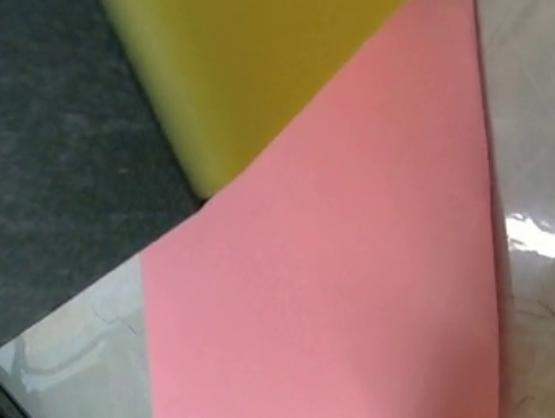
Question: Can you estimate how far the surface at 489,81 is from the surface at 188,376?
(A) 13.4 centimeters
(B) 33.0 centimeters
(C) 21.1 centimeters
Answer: (A) 13.4 centimeters

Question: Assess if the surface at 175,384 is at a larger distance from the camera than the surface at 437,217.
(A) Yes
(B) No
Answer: (A) Yes

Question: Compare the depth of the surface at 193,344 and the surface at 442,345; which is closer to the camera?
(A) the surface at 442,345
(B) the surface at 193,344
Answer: (A) the surface at 442,345

